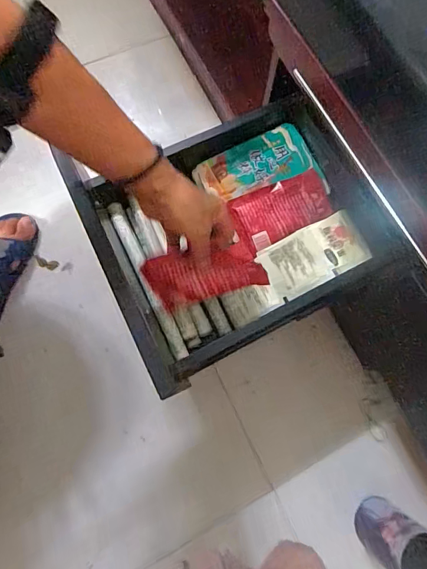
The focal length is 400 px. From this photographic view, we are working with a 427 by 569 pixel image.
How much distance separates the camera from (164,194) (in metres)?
0.36

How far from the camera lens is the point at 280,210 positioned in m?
0.53

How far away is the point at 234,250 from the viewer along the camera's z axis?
0.43m

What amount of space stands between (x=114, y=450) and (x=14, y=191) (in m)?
0.45

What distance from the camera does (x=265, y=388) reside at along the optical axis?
0.64 metres

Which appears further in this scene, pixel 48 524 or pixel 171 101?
pixel 171 101

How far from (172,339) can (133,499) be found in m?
0.29

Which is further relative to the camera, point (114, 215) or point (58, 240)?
point (58, 240)

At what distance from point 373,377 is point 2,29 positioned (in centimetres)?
64.0

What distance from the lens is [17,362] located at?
0.65 meters

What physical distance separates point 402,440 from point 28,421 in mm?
563

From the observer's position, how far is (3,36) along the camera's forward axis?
24.1 cm

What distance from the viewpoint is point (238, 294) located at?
50.9 cm

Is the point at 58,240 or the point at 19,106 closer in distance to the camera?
the point at 19,106

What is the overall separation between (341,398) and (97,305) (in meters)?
0.42

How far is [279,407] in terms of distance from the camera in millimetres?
637

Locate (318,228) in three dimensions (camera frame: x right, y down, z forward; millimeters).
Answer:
(131, -74, 483)

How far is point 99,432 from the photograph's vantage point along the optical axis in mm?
643

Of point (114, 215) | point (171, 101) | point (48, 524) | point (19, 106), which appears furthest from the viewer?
point (171, 101)

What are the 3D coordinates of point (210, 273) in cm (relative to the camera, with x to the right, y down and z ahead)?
(-0.2, -1.7, 43.9)

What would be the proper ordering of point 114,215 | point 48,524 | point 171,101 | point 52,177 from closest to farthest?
point 114,215 → point 48,524 → point 52,177 → point 171,101

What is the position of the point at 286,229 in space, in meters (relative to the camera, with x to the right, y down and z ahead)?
(0.099, -0.079, 0.522)

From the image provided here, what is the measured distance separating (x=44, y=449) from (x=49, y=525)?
0.10 metres
